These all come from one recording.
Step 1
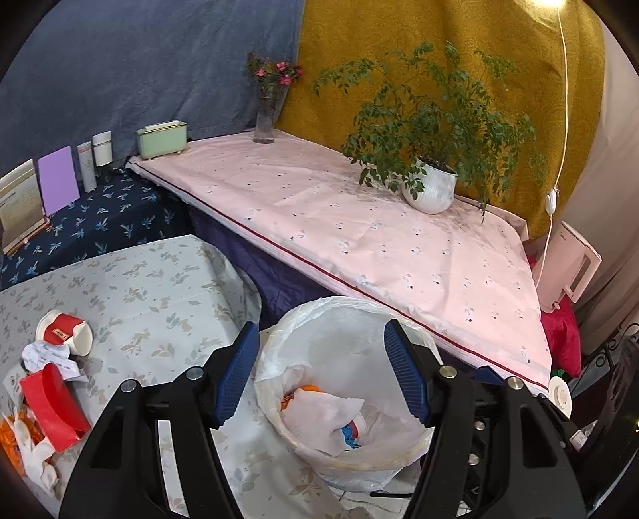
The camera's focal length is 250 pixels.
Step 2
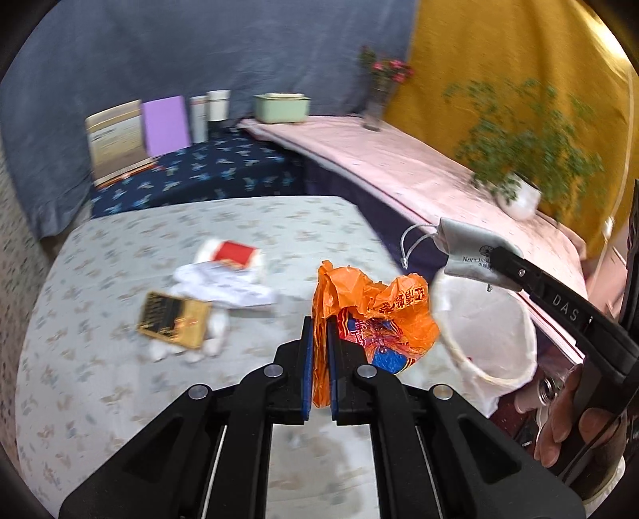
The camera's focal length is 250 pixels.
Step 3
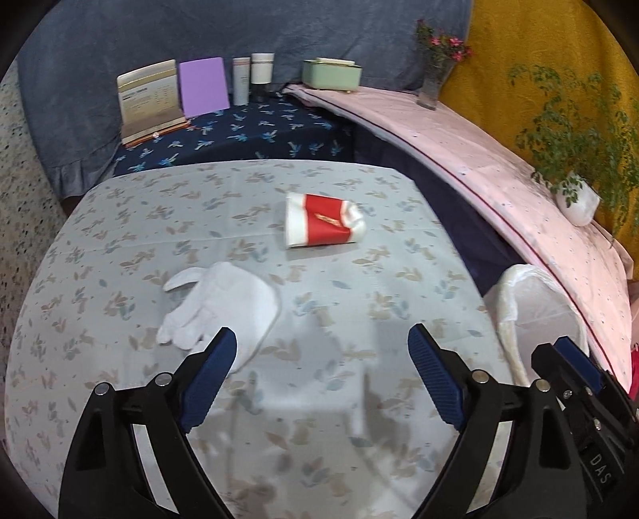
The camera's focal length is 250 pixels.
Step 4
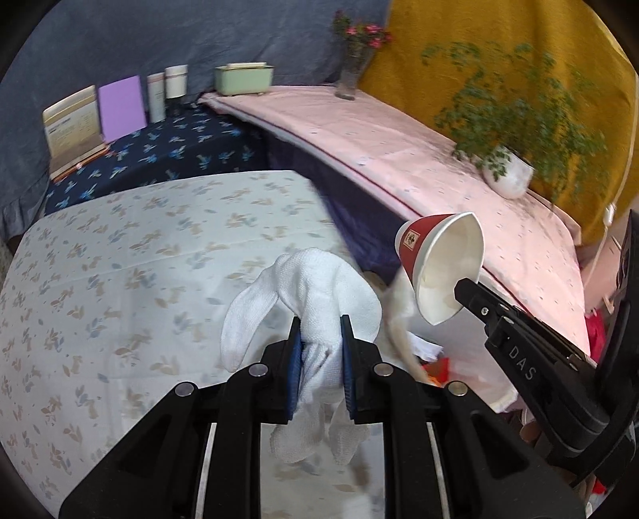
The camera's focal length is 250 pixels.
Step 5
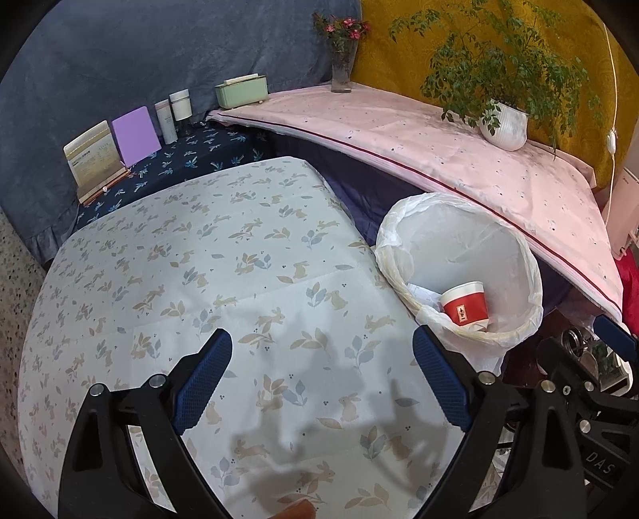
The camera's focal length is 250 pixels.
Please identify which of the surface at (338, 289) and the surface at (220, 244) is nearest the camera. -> The surface at (338, 289).
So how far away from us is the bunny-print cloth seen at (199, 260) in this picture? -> About 29.3cm.
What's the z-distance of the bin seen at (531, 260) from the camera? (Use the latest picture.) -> About 25.4cm.
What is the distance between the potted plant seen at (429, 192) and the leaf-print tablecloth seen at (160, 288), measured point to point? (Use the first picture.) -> About 64.7cm.
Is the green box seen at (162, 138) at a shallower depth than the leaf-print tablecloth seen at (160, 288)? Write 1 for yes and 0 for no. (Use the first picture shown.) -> 0
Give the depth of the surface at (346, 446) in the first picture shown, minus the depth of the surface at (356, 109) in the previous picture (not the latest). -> -44.9cm.
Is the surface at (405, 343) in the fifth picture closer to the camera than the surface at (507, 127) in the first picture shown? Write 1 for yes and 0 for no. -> 1
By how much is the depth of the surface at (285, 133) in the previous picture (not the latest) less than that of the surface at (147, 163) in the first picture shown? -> 11.9cm.
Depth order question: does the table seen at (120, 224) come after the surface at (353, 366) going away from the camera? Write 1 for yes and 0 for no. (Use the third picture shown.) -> 1
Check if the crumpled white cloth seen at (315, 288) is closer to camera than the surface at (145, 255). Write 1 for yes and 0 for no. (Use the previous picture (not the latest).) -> 1
